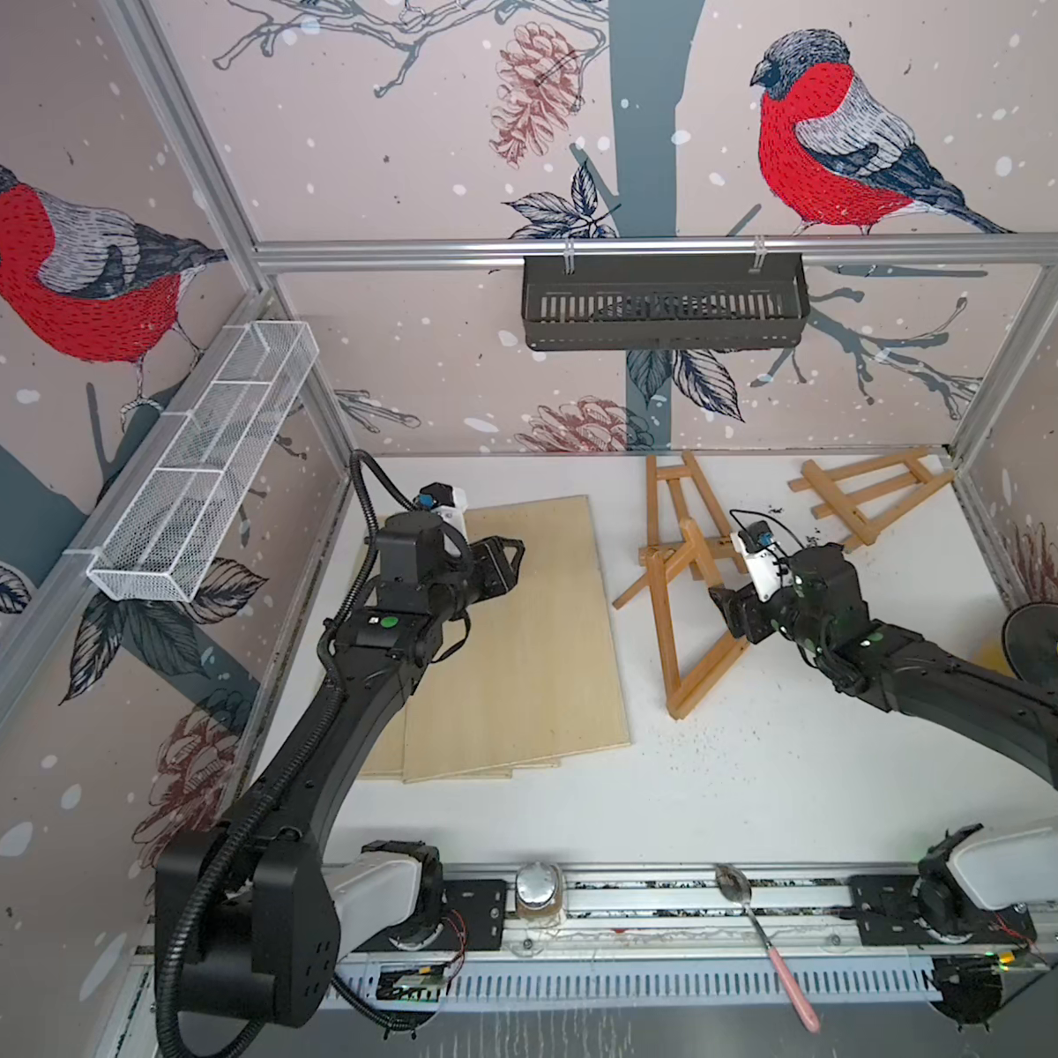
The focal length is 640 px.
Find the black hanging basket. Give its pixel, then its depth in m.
(603, 303), 1.077 m
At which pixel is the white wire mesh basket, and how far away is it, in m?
(164, 538), 0.720 m
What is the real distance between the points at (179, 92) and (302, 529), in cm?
65.0
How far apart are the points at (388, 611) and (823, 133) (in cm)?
81.4
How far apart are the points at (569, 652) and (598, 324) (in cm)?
53.1
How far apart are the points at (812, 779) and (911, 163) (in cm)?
84.0
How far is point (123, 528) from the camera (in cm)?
67.5
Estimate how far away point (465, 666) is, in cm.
94.7
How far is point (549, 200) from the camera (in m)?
0.921
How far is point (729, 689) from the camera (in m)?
0.928
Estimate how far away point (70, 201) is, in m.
0.666
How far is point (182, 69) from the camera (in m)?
0.775
